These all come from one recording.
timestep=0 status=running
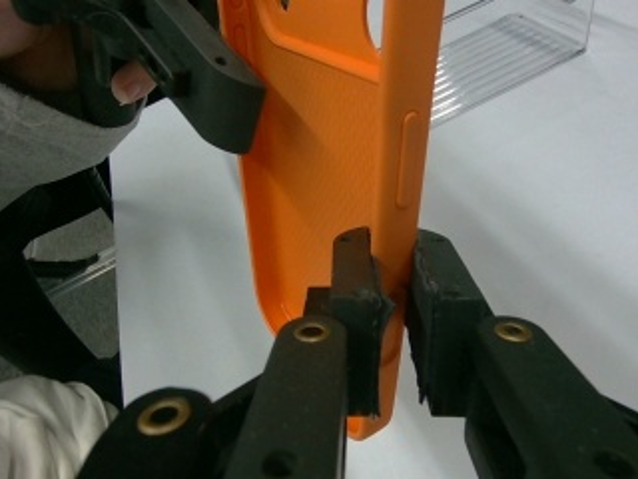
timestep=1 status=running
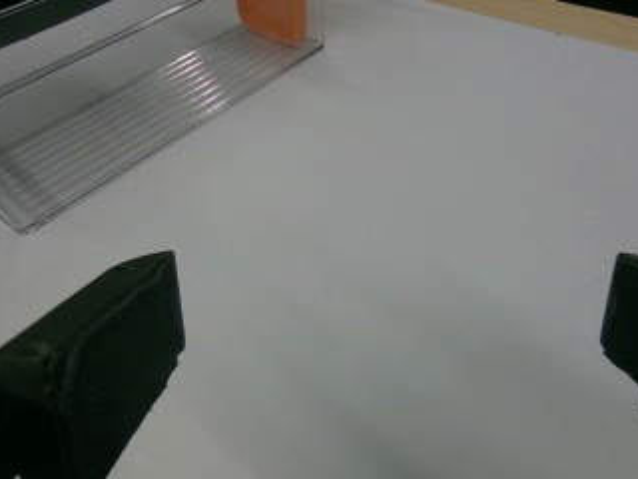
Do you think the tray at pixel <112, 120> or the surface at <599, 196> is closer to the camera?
surface at <599, 196>
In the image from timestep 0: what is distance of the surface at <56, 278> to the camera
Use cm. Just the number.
135.1
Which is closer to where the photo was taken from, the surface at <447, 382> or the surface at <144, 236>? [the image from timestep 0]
surface at <447, 382>
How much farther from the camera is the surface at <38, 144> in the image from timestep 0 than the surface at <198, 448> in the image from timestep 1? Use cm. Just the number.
5.7
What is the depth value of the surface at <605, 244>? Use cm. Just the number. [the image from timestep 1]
19.5
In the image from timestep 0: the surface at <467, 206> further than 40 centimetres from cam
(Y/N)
N.
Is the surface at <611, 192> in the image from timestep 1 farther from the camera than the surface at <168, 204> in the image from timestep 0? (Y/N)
N.
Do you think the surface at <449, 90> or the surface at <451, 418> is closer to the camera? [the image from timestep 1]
surface at <451, 418>
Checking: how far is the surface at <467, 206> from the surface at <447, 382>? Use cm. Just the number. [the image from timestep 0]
19.9
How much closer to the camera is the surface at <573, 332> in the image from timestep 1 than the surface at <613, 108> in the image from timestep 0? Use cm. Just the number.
9.4
